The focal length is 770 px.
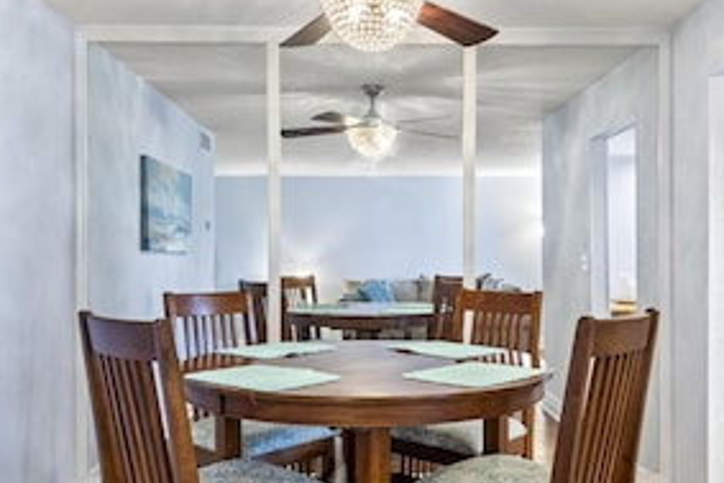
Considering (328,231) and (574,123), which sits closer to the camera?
(574,123)

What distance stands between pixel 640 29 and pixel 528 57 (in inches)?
24.3

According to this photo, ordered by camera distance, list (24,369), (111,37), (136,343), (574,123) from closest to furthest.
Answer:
(136,343), (24,369), (111,37), (574,123)

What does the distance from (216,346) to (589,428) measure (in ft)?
5.89

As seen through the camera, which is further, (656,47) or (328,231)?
(328,231)

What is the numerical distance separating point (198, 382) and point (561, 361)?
4206 mm

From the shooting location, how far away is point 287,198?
9.50 meters

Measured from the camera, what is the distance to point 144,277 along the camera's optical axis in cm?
473

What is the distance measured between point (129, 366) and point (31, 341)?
5.63 ft

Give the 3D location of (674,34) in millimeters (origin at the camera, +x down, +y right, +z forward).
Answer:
(-993, 1500, 3651)

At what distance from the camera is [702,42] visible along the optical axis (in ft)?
10.9

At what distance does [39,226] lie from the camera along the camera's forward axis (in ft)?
10.7

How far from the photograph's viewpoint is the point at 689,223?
3482mm

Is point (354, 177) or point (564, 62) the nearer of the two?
point (564, 62)

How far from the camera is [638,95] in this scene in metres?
4.06

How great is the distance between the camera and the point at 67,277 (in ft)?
11.7

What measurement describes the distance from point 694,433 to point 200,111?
3.84m

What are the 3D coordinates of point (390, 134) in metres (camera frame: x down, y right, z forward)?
(-0.69, 0.18, 4.95)

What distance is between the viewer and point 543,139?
6179 millimetres

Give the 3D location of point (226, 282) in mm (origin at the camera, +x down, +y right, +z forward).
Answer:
(476, -1558, 8865)

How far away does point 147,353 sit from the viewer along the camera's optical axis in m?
1.63

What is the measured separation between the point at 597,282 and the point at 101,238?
10.4ft

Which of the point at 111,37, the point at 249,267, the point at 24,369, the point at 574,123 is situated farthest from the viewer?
the point at 249,267
